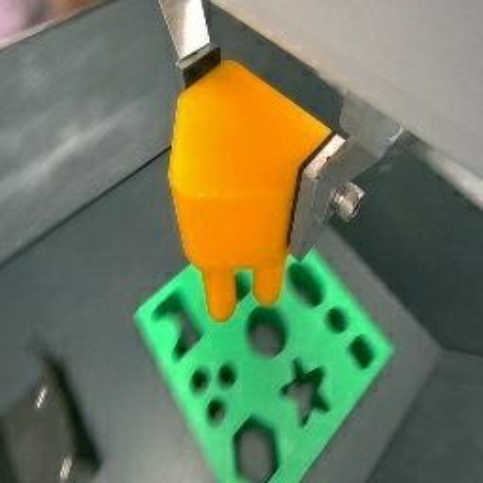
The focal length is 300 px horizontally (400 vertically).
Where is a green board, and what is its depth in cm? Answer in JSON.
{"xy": [287, 374], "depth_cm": 34.3}
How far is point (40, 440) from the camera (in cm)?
34.7
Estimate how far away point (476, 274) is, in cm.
34.2
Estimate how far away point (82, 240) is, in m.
0.473
